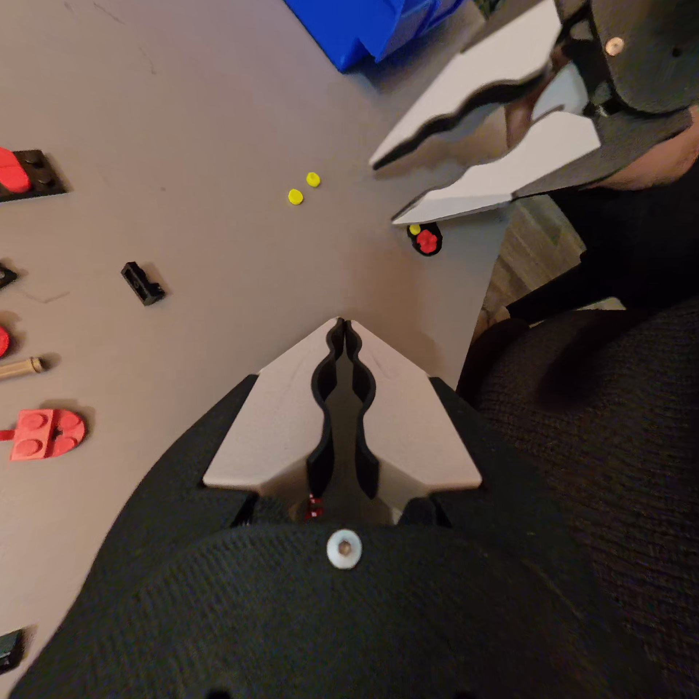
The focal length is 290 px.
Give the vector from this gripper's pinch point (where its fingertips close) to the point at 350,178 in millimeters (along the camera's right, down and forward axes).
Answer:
(1, -98, 40)

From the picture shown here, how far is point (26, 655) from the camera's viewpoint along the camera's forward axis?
91mm

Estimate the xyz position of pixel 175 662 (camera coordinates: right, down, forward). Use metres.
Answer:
(-0.023, 0.042, 0.039)

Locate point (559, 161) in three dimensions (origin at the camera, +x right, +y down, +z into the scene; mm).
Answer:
(104, -93, 145)

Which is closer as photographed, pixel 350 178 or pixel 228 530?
pixel 228 530

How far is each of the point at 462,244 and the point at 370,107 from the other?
122 millimetres

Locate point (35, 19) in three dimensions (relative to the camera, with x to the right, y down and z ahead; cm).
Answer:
(-13.0, -13.7, 12.1)

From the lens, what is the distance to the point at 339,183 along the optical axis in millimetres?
188

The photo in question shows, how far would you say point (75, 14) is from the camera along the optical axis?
0.423 feet

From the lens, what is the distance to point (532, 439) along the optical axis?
0.534 ft

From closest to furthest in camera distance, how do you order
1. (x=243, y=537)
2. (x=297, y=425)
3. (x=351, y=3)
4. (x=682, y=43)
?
(x=243, y=537)
(x=297, y=425)
(x=682, y=43)
(x=351, y=3)

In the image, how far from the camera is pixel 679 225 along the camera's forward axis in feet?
0.78

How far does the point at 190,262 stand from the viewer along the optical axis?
0.443ft

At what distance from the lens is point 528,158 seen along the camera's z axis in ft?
0.48

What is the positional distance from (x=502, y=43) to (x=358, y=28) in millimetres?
90

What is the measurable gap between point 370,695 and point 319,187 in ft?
0.66

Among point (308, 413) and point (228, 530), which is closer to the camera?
point (228, 530)

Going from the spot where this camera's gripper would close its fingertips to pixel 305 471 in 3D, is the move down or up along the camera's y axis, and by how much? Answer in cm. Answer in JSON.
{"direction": "down", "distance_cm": 4.3}

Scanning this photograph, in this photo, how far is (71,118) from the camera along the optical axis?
0.400ft

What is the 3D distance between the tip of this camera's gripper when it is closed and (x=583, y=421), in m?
0.14

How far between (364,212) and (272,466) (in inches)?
6.89

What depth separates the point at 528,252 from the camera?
171.5cm

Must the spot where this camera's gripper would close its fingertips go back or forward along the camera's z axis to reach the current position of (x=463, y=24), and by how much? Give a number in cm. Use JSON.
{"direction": "forward", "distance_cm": 15.5}

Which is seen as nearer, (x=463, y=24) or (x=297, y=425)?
(x=297, y=425)

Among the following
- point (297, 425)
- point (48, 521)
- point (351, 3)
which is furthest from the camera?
point (351, 3)

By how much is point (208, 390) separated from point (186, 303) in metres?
0.04

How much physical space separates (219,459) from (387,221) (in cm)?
18.5
